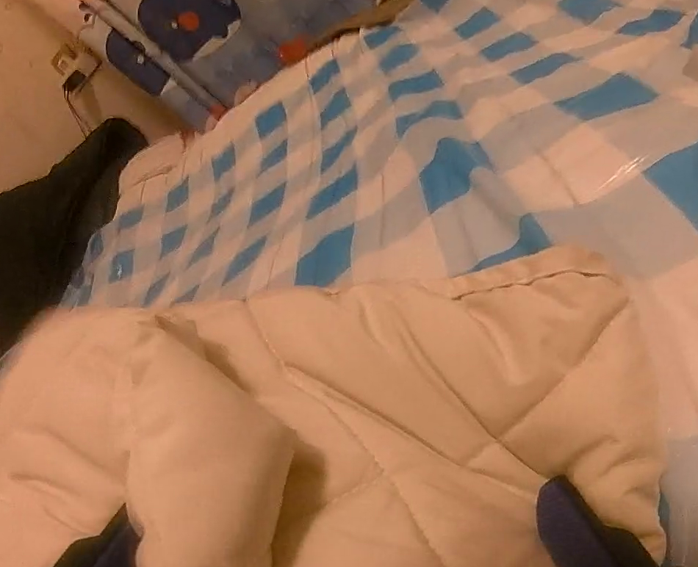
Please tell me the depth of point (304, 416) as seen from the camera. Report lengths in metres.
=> roughly 0.118 m
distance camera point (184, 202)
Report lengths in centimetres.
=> roughly 76.1 cm
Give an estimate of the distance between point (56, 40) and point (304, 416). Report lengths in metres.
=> roughly 1.471 m
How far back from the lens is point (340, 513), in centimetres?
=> roughly 10.1 cm
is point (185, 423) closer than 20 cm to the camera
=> yep
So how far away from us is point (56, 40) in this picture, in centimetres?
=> roughly 101.0 cm
